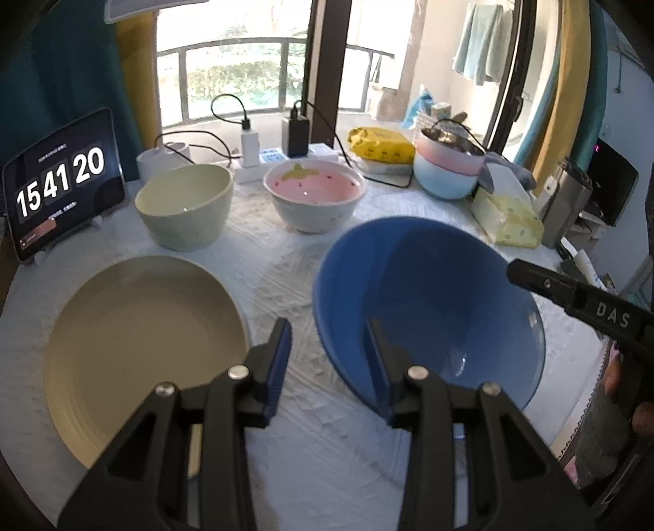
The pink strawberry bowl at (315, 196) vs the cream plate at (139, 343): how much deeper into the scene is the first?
roughly 0.167 metres
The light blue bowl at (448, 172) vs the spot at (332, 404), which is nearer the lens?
the spot at (332, 404)
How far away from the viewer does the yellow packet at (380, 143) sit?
roughly 0.402 metres
